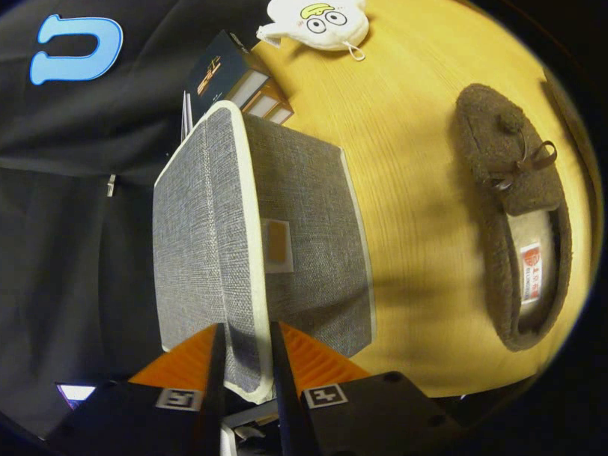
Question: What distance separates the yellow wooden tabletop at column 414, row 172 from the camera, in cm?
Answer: It's 25 centimetres away.

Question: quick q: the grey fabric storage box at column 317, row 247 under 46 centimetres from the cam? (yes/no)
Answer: Yes

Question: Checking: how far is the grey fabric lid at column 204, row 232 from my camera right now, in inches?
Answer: About 7 inches from the camera.

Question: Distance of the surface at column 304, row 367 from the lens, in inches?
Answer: The camera is 4 inches from the surface at column 304, row 367.

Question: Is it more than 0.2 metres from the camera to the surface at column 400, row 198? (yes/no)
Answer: Yes

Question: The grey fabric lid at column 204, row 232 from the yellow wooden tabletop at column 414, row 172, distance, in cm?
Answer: Estimated: 23 centimetres.

